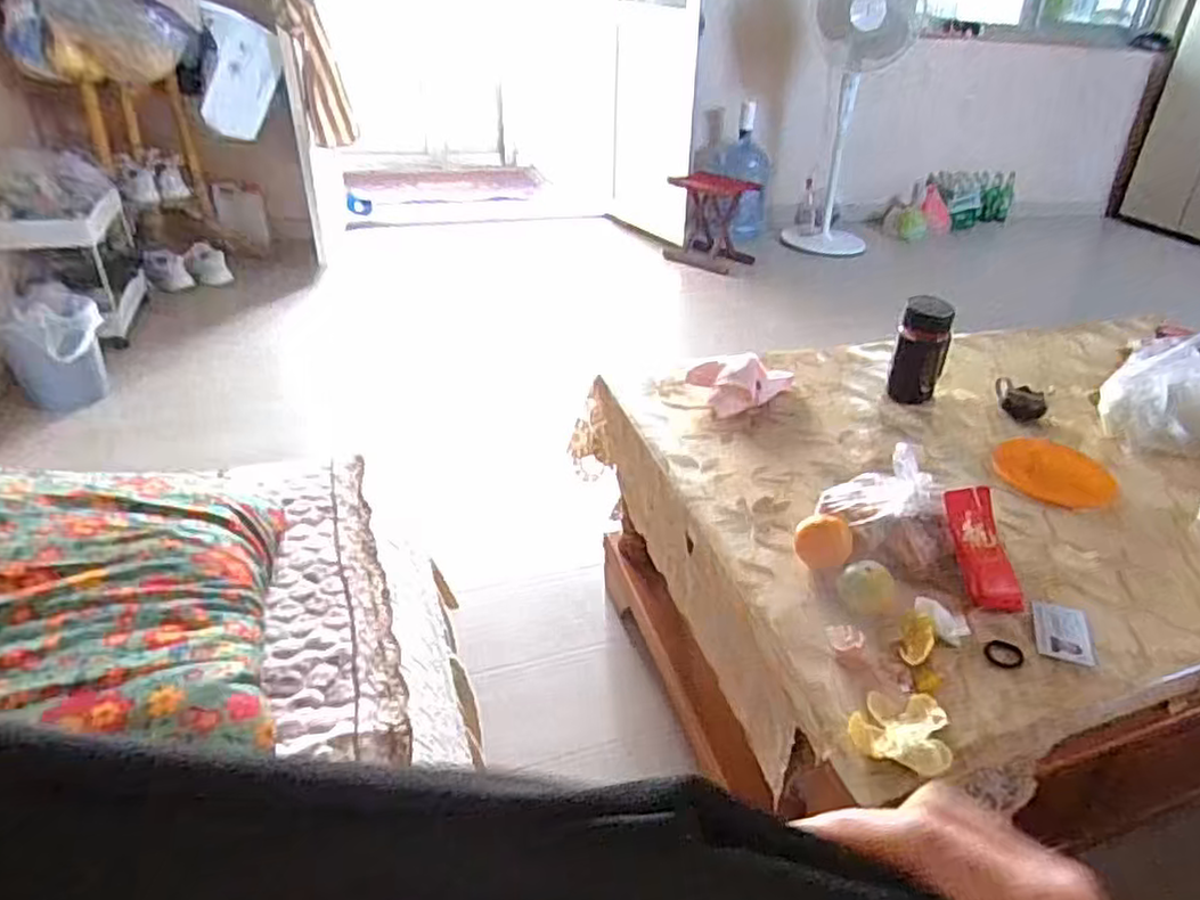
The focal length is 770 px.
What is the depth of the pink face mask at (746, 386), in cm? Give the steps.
Edge pixels: (706, 405), (792, 373)
True span: about 14.2 cm
Apparent span = sqrt((792 - 706)^2 + (405 - 373)^2) = 92 px
Depth = focal length * true span / apparent span = 770 * 14.2 / 92 = 118.8 cm
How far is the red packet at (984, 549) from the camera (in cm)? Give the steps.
Edge pixels: (961, 488), (1001, 612)
True span: about 14.5 cm
Apparent span = sqrt((1001 - 961)^2 + (612 - 488)^2) = 130 px
Depth = focal length * true span / apparent span = 770 * 14.5 / 130 = 85.9 cm
